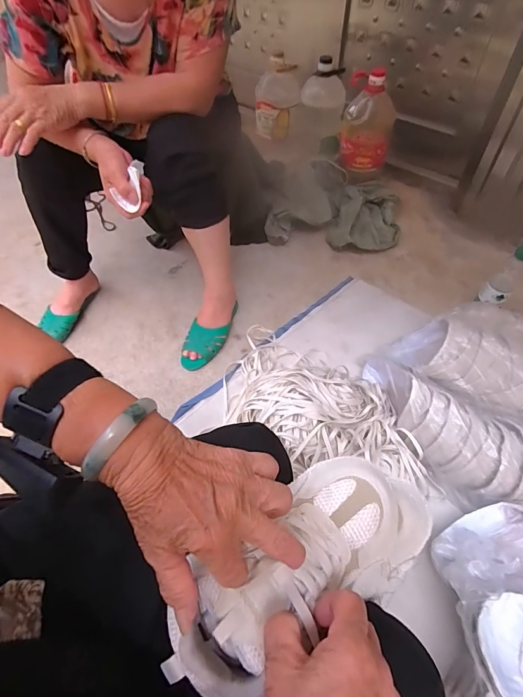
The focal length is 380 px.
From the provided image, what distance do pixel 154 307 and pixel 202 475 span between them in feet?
2.843

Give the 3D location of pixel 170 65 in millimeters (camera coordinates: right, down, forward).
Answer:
(-165, -515, 684)

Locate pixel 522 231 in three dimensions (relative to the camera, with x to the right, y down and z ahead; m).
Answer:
(0.787, -0.352, 1.134)

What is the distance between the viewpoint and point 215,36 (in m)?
0.644

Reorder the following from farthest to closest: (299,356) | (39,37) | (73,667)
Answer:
(299,356) > (39,37) > (73,667)

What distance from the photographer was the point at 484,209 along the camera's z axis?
1.225 m

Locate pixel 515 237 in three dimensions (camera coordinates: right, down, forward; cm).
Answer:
(77.9, -34.1, 115.5)

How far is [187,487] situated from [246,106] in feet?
5.740

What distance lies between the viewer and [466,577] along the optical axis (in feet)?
1.727

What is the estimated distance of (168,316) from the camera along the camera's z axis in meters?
1.027

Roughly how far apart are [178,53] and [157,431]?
70.6 cm

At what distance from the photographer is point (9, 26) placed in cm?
61.3

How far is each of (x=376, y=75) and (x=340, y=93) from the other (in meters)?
0.170

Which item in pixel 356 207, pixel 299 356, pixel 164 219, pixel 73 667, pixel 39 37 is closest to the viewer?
pixel 73 667

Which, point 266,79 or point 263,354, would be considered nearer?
point 263,354

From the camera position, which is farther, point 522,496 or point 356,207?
point 356,207

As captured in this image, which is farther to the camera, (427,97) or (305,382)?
(427,97)

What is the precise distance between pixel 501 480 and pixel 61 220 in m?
1.045

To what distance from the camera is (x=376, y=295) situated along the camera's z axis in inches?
40.96

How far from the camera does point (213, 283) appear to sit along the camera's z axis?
0.908m

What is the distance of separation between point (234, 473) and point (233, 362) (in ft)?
2.193

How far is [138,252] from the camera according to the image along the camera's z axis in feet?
3.961

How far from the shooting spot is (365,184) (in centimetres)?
127.0
